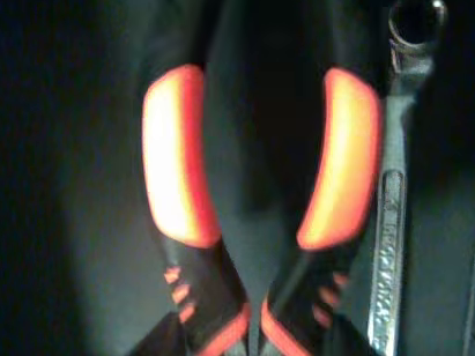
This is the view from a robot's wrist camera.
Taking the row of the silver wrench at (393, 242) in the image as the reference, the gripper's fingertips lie below it.
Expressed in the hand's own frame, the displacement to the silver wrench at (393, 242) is 44 mm right, 7 mm up and 32 mm forward.
